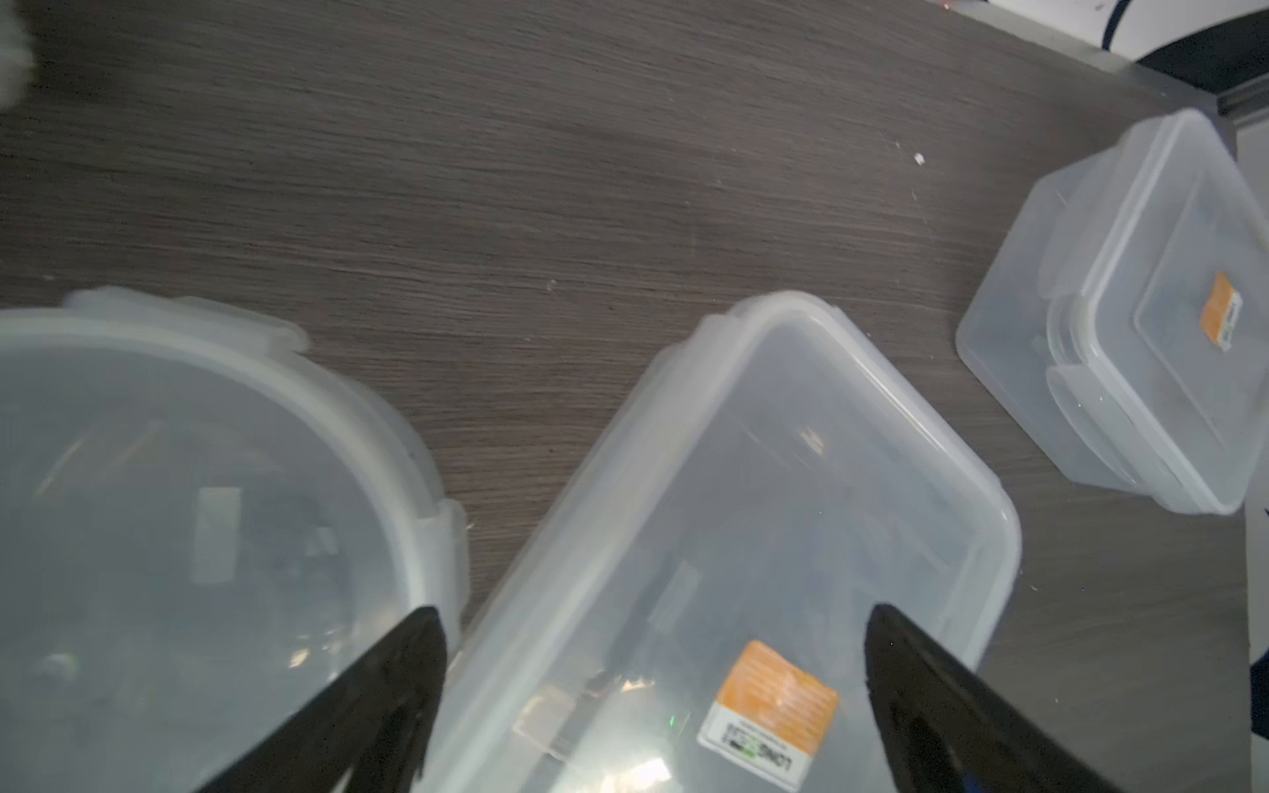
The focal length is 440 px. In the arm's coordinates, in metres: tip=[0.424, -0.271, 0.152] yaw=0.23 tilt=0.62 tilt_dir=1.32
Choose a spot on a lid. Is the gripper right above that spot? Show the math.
Lid: pixel (231, 521)
Spot straight below the gripper: (562, 511)
Gap right in the picture ≈ -0.133 m
Gap up in the picture ≈ 0.004 m
Picture right, in the arm's axes = (cos(yaw), sin(yaw)) = (cos(0.23), sin(0.23)) = (0.974, 0.228)
Picture up, in the arm's axes = (-sin(yaw), cos(yaw)) = (-0.228, 0.974)
Move = gap right × picture right + gap up × picture up = -0.133 × (0.974, 0.228) + 0.004 × (-0.228, 0.974) = (-0.130, -0.026) m
New position = tip + move = (0.424, -0.271) + (-0.130, -0.026) = (0.294, -0.297) m
Distance to move = √((-0.130)² + (-0.026)²) = 0.133 m
Lined up (within 0.02 m)? 0.133 ≥ 0.02, so no
